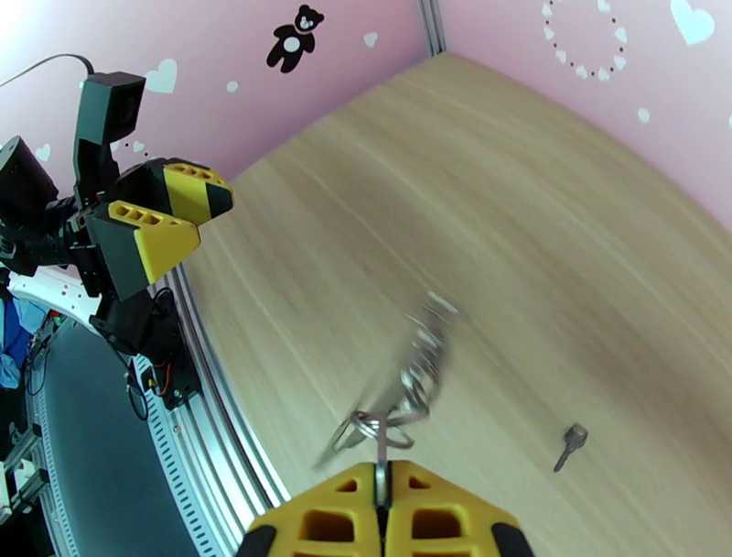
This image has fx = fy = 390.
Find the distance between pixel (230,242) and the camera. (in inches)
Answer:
23.1 inches.
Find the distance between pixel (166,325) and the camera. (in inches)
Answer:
19.9 inches.
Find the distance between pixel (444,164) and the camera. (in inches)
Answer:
21.9 inches.
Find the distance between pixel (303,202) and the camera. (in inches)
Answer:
23.1 inches.
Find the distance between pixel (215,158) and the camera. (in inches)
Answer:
27.3 inches.
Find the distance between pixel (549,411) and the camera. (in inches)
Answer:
14.1 inches.
